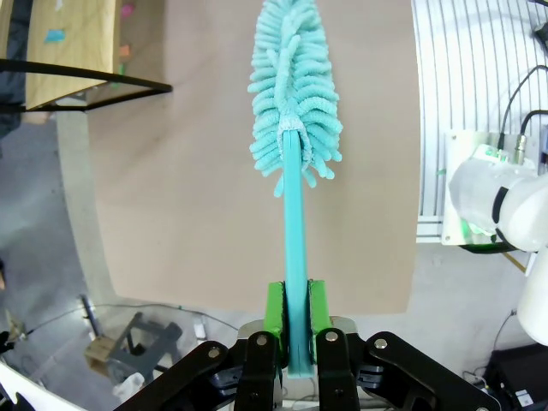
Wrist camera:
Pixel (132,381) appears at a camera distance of 130.0 cm.
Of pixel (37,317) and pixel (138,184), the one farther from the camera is pixel (37,317).
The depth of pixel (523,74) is 47.8 cm.
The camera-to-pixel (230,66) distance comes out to 45.3 cm.
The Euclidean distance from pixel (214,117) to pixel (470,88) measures 50.7 cm.
